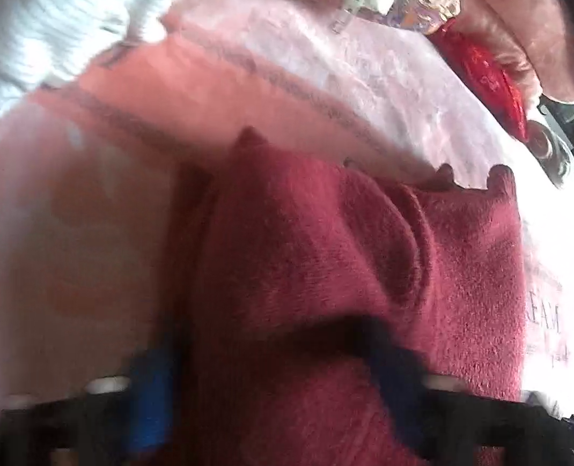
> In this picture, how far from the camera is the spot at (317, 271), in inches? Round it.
5
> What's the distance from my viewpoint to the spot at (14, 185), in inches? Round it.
5
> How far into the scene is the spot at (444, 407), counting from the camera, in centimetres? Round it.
7
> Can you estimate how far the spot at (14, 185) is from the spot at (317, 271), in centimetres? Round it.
16
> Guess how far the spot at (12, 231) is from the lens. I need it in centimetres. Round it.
12
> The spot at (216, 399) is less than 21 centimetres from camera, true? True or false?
True.
